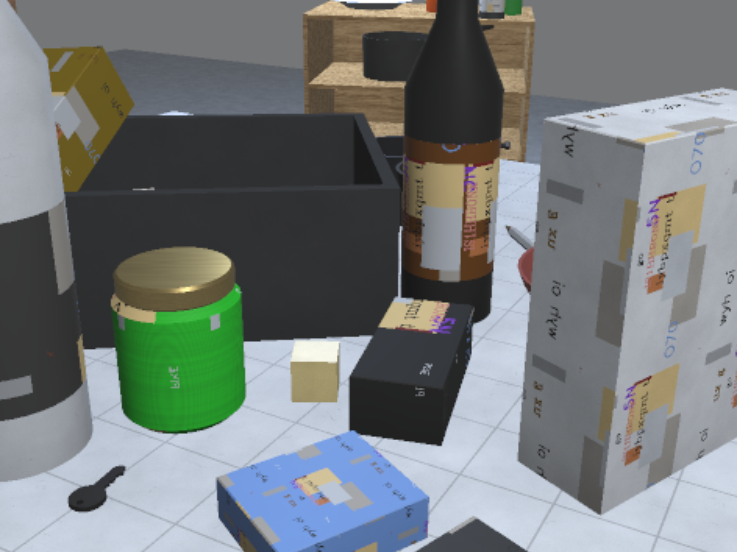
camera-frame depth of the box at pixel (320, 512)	0.45 m.
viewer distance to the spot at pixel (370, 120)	2.35 m.
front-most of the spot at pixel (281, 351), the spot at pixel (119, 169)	The spot at pixel (281, 351).
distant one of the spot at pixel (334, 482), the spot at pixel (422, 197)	The spot at pixel (422, 197).
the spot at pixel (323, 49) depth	2.16 m.
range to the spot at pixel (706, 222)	0.46 m.
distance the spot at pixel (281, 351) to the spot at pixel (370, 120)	1.74 m.
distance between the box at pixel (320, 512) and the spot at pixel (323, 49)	1.84 m.
